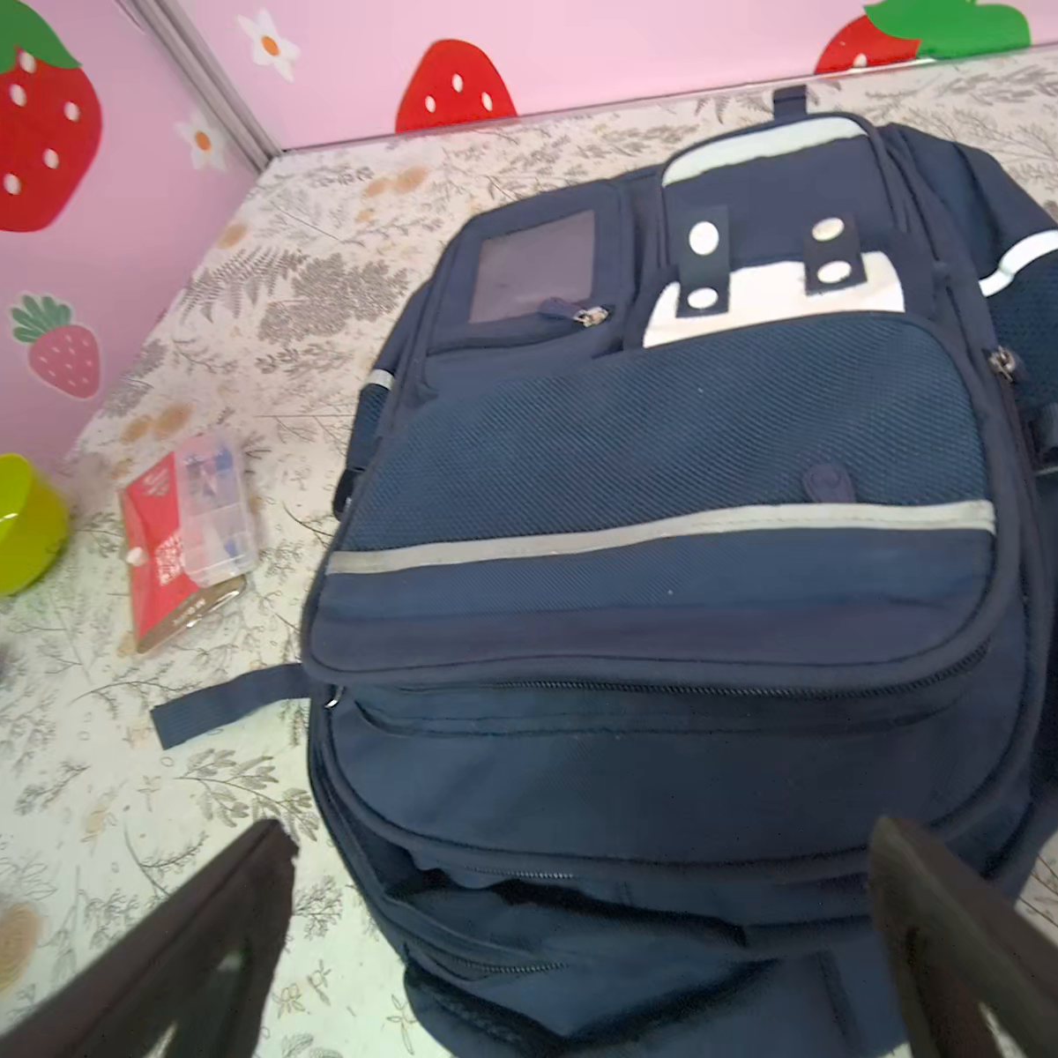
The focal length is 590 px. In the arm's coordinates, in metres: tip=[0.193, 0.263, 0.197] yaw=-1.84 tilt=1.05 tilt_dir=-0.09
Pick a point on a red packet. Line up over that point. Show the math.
Red packet: at (171, 600)
Going straight down, the gripper lands at: (667, 875)
Offset right in the picture ≈ -0.345 m
Offset up in the picture ≈ 0.163 m
Picture right, in the arm's axes = (cos(yaw), sin(yaw)) = (cos(-1.84), sin(-1.84)) = (-0.266, -0.964)
Picture up, in the arm's axes = (-sin(yaw), cos(yaw)) = (0.964, -0.266)
Move = offset right · picture right + offset up · picture up = -0.345 · (-0.266, -0.964) + 0.163 · (0.964, -0.266) = (0.249, 0.289) m
Target = tip + move = (0.193, 0.263) + (0.249, 0.289) = (0.442, 0.552) m
Length of the move = √(0.249² + 0.289²) = 0.381 m
Lined up already (within 0.02 m)? 0.381 ≥ 0.02, so no
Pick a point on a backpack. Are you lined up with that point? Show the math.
Backpack: at (724, 600)
Going straight down, the gripper lands at: (667, 875)
Offset right in the picture ≈ 0.026 m
Offset up in the picture ≈ 0.063 m
Picture right, in the arm's axes = (cos(yaw), sin(yaw)) = (cos(-1.84), sin(-1.84)) = (-0.266, -0.964)
Picture up, in the arm's axes = (-sin(yaw), cos(yaw)) = (0.964, -0.266)
Move = offset right · picture right + offset up · picture up = 0.026 · (-0.266, -0.964) + 0.063 · (0.964, -0.266) = (0.054, -0.042) m
Target = tip + move = (0.193, 0.263) + (0.054, -0.042) = (0.247, 0.221) m
Length of the move = √(0.054² + (-0.042)²) = 0.068 m
Lined up (within 0.02 m)? 0.068 ≥ 0.02, so no
